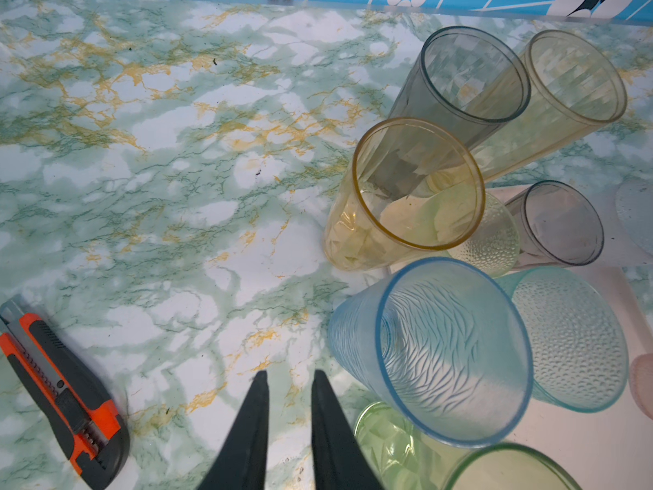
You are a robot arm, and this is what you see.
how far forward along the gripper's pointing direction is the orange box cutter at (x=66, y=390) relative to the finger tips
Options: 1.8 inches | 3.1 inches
3.1 inches
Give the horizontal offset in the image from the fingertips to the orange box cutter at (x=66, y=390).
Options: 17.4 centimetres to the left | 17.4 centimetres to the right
17.4 centimetres to the left
